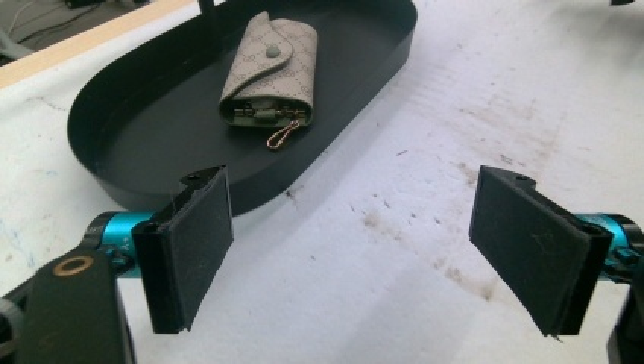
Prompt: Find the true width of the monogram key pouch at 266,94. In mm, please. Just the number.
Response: 59

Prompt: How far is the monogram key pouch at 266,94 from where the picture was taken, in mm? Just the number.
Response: 210

